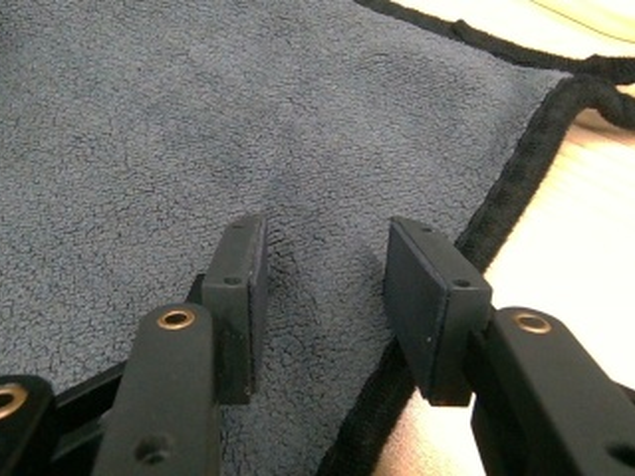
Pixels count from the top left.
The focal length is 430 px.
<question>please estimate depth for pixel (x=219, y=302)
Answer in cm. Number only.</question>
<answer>7.2</answer>
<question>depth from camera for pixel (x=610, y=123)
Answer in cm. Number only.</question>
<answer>15.3</answer>
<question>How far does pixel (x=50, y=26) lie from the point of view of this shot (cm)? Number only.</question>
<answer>14.6</answer>
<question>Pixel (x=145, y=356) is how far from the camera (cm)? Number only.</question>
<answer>5.9</answer>
